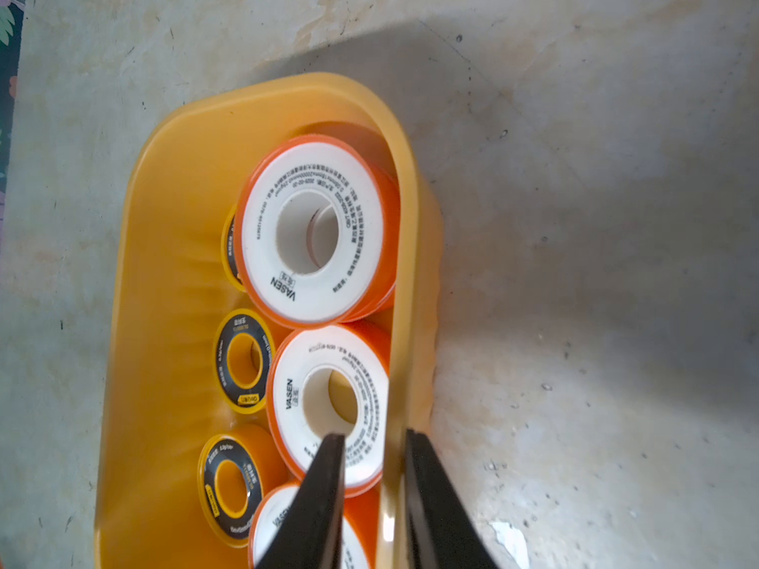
Need to know: does aligning with the shallow yellow-orange plastic storage box seen at (166, 409) require a leftward move of the jaws? True or false? -> True
Please estimate the fingertips' distance from the white roll seen at (347, 350). Answer in m. -> 0.046 meters
Camera-to-shallow yellow-orange plastic storage box seen at (166, 409) range (m)? -> 0.187 meters
